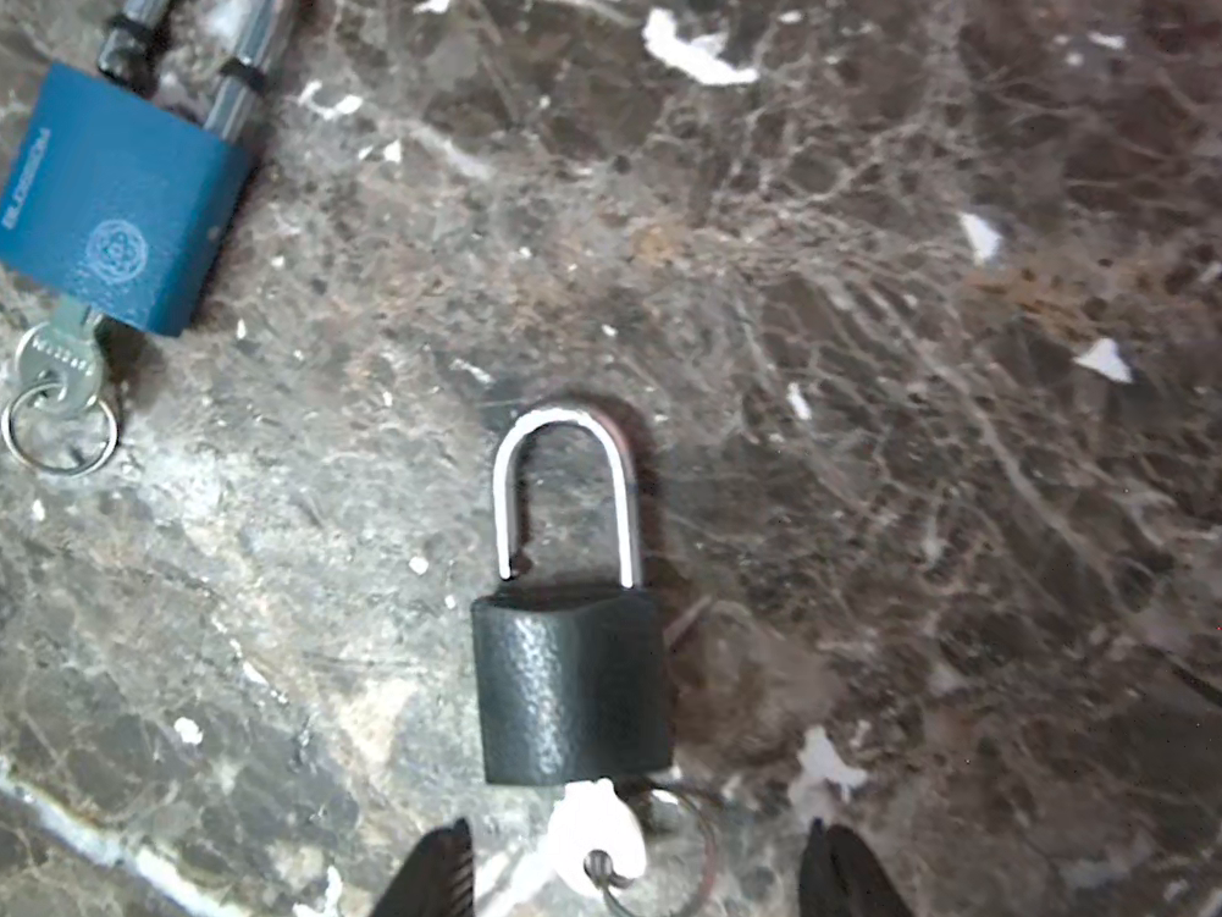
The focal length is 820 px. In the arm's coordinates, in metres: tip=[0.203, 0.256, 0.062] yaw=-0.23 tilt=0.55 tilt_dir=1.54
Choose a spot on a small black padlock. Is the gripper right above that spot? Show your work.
Small black padlock: pixel (569, 642)
Going straight down, the gripper lands at: (649, 755)
Error right in the picture ≈ -0.013 m
Error up in the picture ≈ 0.016 m
Picture right, in the arm's axes = (cos(yaw), sin(yaw)) = (cos(-0.23), sin(-0.23)) = (0.974, -0.228)
Picture up, in the arm's axes = (-sin(yaw), cos(yaw)) = (0.228, 0.974)
Move = error right × picture right + error up × picture up = -0.013 × (0.974, -0.228) + 0.016 × (0.228, 0.974) = (-0.009, 0.019) m
New position = tip + move = (0.203, 0.256) + (-0.009, 0.019) = (0.194, 0.275) m
Length of the move = √((-0.009)² + 0.019²) = 0.021 m
Lined up (within 0.02 m)? 0.021 ≥ 0.02, so no
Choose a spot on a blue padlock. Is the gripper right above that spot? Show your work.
Blue padlock: pixel (121, 189)
Going straight down, the gripper lands at: (649, 755)
Error right in the picture ≈ -0.089 m
Error up in the picture ≈ 0.088 m
Picture right, in the arm's axes = (cos(yaw), sin(yaw)) = (cos(-0.23), sin(-0.23)) = (0.974, -0.228)
Picture up, in the arm's axes = (-sin(yaw), cos(yaw)) = (0.228, 0.974)
Move = error right × picture right + error up × picture up = -0.089 × (0.974, -0.228) + 0.088 × (0.228, 0.974) = (-0.067, 0.106) m
New position = tip + move = (0.203, 0.256) + (-0.067, 0.106) = (0.136, 0.362) m
Length of the move = √((-0.067)² + 0.106²) = 0.125 m
Lined up (within 0.02 m)? 0.125 ≥ 0.02, so no
